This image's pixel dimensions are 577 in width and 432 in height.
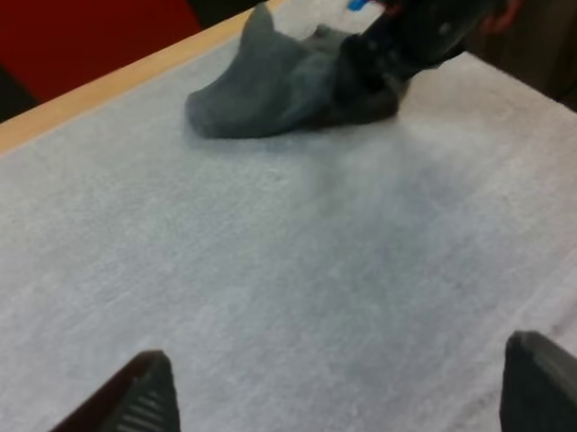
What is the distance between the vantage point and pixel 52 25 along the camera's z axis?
0.898 meters

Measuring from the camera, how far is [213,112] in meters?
0.619

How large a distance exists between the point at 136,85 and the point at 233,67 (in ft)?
0.362

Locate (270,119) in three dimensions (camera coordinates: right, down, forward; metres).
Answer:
(-0.016, -0.090, 0.608)

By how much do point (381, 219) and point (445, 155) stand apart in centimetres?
10.8

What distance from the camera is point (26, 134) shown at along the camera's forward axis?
62.8cm

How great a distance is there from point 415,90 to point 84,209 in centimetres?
35.3

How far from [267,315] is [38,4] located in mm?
601

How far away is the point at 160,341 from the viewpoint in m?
0.475

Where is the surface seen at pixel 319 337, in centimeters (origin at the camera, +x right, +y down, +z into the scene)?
(2.3, 9.1, 47.9)

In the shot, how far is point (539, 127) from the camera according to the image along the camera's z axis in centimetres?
64.6

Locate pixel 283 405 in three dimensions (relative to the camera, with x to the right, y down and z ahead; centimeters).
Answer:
(-0.3, 13.0, 44.1)

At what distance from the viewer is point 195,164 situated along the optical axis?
0.602m

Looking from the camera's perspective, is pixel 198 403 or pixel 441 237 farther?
pixel 441 237

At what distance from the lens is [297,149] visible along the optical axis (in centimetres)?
61.8

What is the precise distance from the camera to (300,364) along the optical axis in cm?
46.3

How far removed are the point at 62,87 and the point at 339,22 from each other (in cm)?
43.8

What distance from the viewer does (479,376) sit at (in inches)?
18.08

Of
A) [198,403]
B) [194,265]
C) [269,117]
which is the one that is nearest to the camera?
[198,403]

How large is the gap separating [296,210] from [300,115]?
3.97 inches

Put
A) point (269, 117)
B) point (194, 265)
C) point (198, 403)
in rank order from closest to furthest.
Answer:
1. point (198, 403)
2. point (194, 265)
3. point (269, 117)

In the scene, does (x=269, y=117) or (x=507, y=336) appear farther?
(x=269, y=117)

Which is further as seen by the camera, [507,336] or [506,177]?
[506,177]
